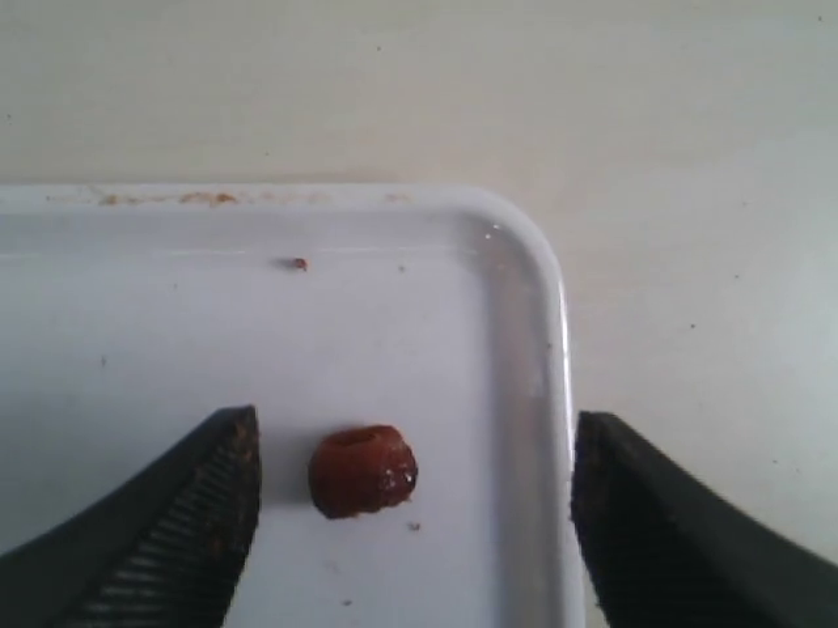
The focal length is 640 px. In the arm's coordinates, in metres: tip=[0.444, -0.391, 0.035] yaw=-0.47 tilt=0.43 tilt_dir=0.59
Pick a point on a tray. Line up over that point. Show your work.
Tray: pixel (159, 304)
Spot straight below the gripper: (381, 408)
Error right in the picture ≈ -0.055 m
Error up in the picture ≈ 0.027 m
Picture right, in the arm's axes = (cos(yaw), sin(yaw)) = (cos(-0.47), sin(-0.47)) = (0.892, -0.453)
Picture up, in the arm's axes = (-sin(yaw), cos(yaw)) = (0.453, 0.892)
Move = error right × picture right + error up × picture up = -0.055 × (0.892, -0.453) + 0.027 × (0.453, 0.892) = (-0.037, 0.049) m
New position = tip + move = (0.444, -0.391) + (-0.037, 0.049) = (0.407, -0.342) m
Distance to move = √((-0.037)² + 0.049²) = 0.061 m
Lined up before the move (within 0.02 m)? 0.061 ≥ 0.02, so no
